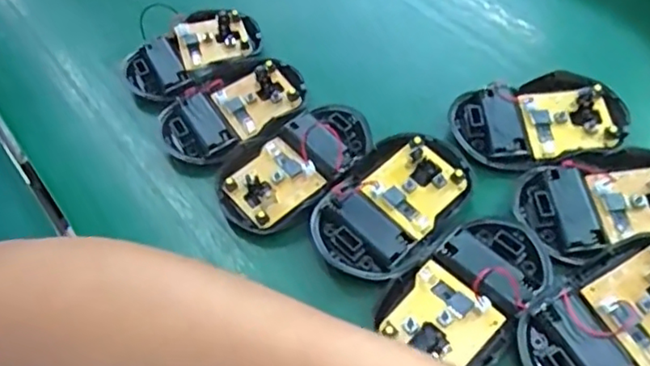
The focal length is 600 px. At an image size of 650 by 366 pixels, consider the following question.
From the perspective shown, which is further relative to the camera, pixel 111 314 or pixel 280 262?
pixel 280 262

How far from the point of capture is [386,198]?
329 mm

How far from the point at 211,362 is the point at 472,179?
0.180 meters

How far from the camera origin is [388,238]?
31.4cm

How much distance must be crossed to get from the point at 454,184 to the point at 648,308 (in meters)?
0.107

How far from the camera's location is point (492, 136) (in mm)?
345

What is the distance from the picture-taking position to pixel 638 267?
0.291 m

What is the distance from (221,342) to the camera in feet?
0.720

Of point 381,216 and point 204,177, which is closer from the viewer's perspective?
point 381,216

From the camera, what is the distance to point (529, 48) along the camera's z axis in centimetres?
39.9

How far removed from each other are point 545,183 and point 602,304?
0.237 feet

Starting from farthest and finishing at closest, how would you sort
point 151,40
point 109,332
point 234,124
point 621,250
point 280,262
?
1. point 151,40
2. point 234,124
3. point 280,262
4. point 621,250
5. point 109,332

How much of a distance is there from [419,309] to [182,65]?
221 millimetres

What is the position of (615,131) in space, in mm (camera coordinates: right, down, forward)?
(162, -29, 346)

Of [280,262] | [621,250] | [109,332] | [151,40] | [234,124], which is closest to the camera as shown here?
[109,332]

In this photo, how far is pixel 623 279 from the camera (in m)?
0.289

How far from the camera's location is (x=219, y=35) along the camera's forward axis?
414 millimetres

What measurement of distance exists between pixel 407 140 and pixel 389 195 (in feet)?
0.122

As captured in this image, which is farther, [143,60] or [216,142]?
[143,60]

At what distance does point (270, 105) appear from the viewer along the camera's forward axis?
37.8 cm

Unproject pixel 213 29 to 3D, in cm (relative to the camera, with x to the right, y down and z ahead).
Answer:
(-7.9, -10.8, 41.6)

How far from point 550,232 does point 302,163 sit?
0.137 m

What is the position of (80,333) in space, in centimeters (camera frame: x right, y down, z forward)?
(-9.4, 5.8, 22.9)
